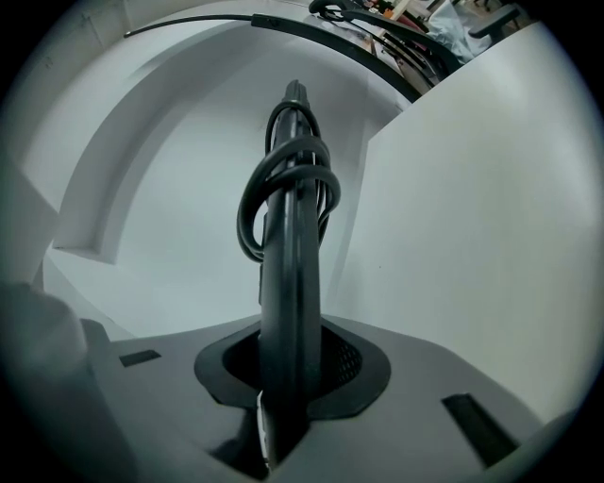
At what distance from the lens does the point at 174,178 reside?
0.306 metres

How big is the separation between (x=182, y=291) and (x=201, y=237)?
0.156 m

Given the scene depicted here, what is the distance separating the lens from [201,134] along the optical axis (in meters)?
0.330

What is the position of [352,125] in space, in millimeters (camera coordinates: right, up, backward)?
(229, 505, -499)

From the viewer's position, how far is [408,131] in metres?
0.162

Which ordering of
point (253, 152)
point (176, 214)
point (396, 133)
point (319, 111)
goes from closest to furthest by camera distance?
point (396, 133)
point (176, 214)
point (253, 152)
point (319, 111)

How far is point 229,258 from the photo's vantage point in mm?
345

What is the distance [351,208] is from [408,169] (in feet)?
1.012

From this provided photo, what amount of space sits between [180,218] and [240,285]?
24.1 centimetres

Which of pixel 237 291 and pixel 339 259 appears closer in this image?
pixel 237 291

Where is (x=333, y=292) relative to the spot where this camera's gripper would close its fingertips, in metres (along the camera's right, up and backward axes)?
(0.114, -0.110, -0.323)

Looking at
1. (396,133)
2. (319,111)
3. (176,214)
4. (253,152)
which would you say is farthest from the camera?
(319,111)

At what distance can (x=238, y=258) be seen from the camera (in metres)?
0.351

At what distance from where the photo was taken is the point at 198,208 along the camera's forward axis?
1.072 ft

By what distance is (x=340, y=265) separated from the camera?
0.441 metres

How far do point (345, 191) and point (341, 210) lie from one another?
7.8cm

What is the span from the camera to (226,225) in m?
0.347

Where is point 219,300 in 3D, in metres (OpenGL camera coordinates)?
(-0.211, -0.154, -0.329)

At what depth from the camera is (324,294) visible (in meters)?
0.421

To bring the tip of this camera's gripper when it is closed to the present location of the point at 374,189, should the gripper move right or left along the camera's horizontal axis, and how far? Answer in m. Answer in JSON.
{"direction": "right", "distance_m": 0.136}

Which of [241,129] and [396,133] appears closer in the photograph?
[396,133]

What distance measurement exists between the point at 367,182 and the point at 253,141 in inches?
14.33

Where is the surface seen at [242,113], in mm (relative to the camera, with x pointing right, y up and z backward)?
(-198, 438, -369)

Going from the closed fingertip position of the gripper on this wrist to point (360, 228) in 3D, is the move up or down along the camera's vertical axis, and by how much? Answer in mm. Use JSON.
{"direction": "up", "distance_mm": 75}

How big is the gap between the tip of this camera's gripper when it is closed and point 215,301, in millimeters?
323

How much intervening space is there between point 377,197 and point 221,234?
0.359m

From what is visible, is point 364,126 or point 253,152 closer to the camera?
point 253,152
